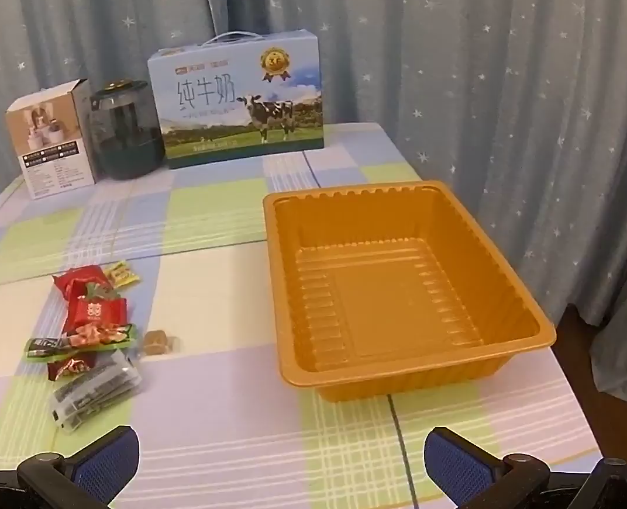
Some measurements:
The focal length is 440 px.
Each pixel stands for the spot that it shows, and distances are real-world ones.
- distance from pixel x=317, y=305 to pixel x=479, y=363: 6.9 inches.
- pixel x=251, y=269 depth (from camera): 19.3 inches.
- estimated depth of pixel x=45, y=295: 18.5 inches.
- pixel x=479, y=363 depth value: 12.5 inches.
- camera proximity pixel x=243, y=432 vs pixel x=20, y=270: Pixel x=243, y=432.
